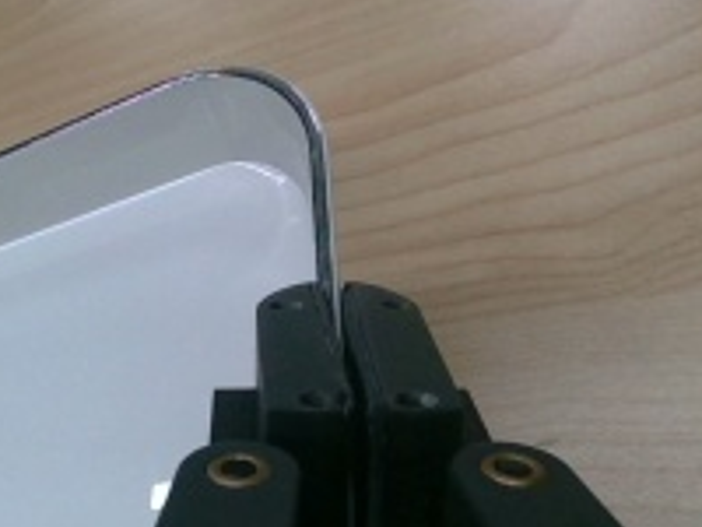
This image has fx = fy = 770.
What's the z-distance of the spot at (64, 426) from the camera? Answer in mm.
The camera is 158 mm from the spot at (64, 426).
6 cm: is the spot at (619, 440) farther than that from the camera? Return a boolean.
true
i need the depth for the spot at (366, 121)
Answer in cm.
The depth is 19.6 cm.
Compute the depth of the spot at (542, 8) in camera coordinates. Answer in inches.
About 7.7 in from the camera.
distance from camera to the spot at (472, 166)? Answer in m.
Depth: 0.177 m.
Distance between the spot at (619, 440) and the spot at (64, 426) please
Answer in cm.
About 11.0 cm.
